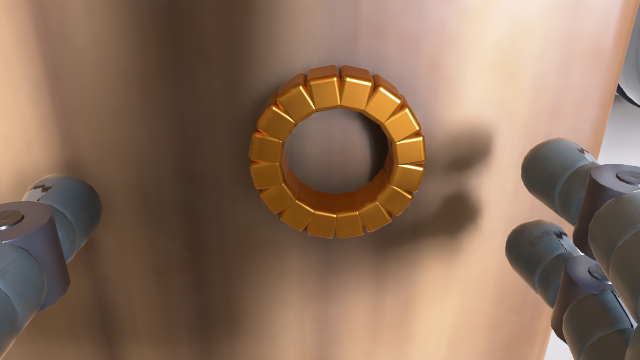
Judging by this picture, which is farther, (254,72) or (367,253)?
(367,253)

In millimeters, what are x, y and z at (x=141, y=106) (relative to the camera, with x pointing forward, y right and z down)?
(148, -53, -22)

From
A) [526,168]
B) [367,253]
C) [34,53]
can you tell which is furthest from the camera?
[367,253]

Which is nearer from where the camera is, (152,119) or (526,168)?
(526,168)

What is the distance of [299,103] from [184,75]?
3.7 cm

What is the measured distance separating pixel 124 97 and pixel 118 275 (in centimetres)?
6.6

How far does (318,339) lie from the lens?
186 millimetres

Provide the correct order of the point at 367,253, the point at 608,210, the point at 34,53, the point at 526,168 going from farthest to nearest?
the point at 367,253, the point at 34,53, the point at 526,168, the point at 608,210

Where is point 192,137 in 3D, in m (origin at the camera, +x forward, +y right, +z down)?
(0.152, -0.039, -0.013)

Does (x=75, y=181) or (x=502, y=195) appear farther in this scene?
(x=502, y=195)

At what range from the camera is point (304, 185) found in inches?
6.14

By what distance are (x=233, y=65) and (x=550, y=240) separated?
97 mm

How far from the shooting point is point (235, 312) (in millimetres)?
181

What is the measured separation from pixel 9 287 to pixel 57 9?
83 millimetres

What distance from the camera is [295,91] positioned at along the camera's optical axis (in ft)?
0.432

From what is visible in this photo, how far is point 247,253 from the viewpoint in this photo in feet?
0.558

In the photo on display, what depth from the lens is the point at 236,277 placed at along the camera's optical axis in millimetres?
174

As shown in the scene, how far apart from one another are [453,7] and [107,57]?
0.098 meters

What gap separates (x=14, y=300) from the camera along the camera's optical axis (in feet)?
0.297

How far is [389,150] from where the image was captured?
0.150m

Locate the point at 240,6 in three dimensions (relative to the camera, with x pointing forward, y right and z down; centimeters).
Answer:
(13.6, -2.2, -4.8)

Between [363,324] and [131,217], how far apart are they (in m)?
0.091

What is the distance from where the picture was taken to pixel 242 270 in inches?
6.82
